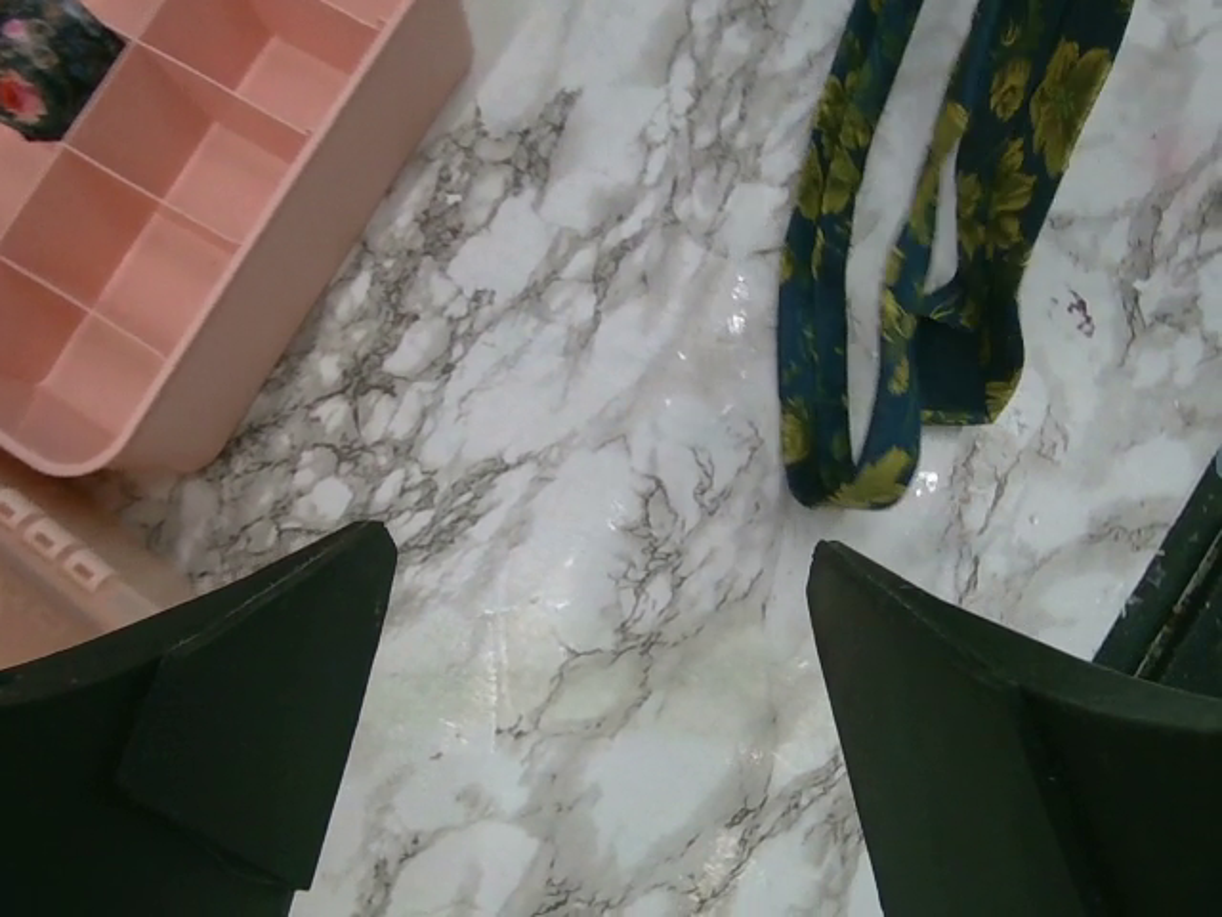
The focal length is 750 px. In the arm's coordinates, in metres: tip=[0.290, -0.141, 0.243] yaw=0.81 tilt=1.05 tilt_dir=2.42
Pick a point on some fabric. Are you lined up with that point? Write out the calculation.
Fabric: at (58, 52)
Where the gripper would land, going straight down: (636, 583)
Error right in the image ≈ -0.259 m
Error up in the image ≈ 0.238 m
Image right, in the arm's axes = (cos(yaw), sin(yaw)) = (cos(0.81), sin(0.81)) = (0.689, 0.724)
Image up, in the arm's axes = (-sin(yaw), cos(yaw)) = (-0.724, 0.689)
Move = error right · image right + error up · image up = -0.259 · (0.689, 0.724) + 0.238 · (-0.724, 0.689) = (-0.351, -0.024) m
New position = tip + move = (0.290, -0.141) + (-0.351, -0.024) = (-0.061, -0.165) m
Distance to move = √((-0.351)² + (-0.024)²) = 0.352 m
Lined up (within 0.02 m)? 0.352 ≥ 0.02, so no
